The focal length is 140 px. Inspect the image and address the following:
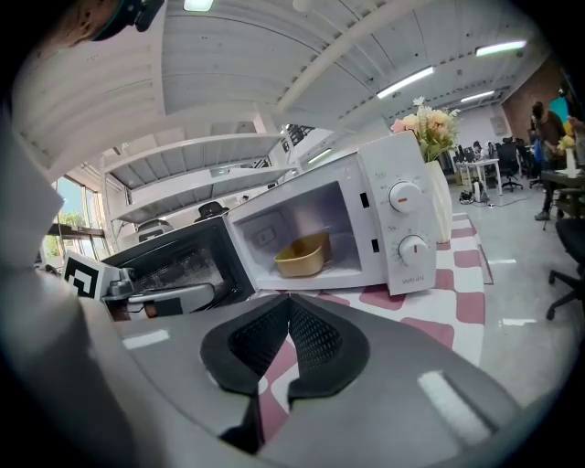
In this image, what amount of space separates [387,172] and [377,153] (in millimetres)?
28

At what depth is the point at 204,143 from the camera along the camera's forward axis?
41.49 inches

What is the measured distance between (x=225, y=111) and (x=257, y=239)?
2.330 m

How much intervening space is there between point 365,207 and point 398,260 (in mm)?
94

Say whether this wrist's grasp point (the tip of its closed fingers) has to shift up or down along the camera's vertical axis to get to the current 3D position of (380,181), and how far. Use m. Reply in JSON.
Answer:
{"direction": "up", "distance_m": 0.116}

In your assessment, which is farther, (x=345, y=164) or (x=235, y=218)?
(x=235, y=218)

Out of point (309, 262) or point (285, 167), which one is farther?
point (285, 167)

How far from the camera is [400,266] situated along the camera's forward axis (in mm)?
173

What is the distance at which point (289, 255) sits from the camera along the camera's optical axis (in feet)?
1.232

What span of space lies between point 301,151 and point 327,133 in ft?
3.754

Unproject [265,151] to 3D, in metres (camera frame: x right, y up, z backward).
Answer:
(-0.386, 1.120, -1.803)

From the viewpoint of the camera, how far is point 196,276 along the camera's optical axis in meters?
0.269

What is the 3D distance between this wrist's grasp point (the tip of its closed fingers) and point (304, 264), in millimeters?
176

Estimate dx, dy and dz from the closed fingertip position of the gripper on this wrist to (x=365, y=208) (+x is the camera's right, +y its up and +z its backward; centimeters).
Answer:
(12.2, 8.6, -9.6)

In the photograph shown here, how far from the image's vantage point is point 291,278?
1.047 feet

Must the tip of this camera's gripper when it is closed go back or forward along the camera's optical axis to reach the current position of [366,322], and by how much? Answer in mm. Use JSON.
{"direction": "back", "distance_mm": 48}

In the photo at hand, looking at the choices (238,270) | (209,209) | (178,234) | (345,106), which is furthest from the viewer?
(345,106)

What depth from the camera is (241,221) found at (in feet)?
1.196

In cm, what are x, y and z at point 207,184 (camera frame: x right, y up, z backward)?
(-76.4, 40.6, -108.9)

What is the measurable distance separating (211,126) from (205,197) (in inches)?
79.26

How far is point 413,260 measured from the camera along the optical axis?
0.498ft

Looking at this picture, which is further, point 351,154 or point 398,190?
point 351,154

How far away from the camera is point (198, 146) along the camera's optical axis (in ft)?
3.506

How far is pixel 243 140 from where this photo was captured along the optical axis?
1308mm

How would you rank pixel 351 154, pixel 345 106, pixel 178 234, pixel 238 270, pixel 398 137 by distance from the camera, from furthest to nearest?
1. pixel 345 106
2. pixel 238 270
3. pixel 178 234
4. pixel 351 154
5. pixel 398 137

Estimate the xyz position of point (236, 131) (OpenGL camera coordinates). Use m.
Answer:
(-1.321, 2.314, -2.712)

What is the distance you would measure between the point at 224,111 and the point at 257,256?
7.783 ft
